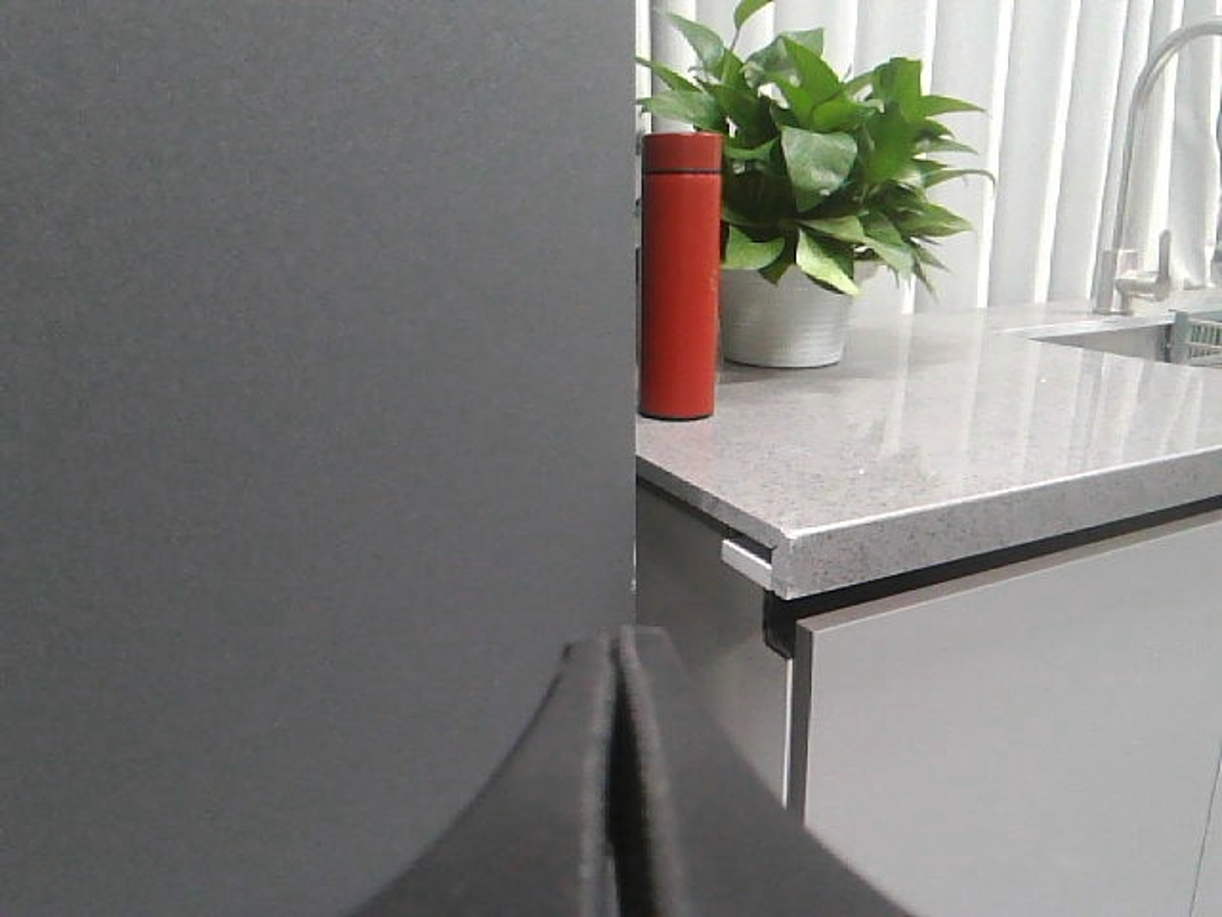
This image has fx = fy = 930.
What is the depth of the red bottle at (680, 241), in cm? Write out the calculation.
Actual size ≈ 23.0 cm
Opposite edges: (679, 419), (682, 132)
Size in the image = √((682 − 679)² + (419 − 132)²) = 287 px
Distance = focal length × actual size ÷ size in the image = 930 × 23.0 ÷ 287 = 74.5 cm
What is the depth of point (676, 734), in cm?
8.8
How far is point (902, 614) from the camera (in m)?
0.613
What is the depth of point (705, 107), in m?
0.968
